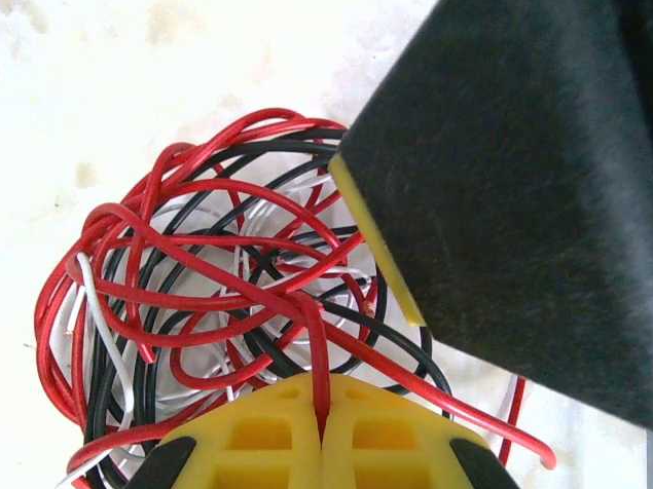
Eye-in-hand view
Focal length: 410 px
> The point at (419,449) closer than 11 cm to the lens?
Yes
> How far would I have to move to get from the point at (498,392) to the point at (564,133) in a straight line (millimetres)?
154 mm
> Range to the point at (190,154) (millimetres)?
115 mm
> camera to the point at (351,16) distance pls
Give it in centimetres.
20.6 cm
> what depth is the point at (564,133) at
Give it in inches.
1.5 in
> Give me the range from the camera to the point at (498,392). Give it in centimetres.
16.6 cm
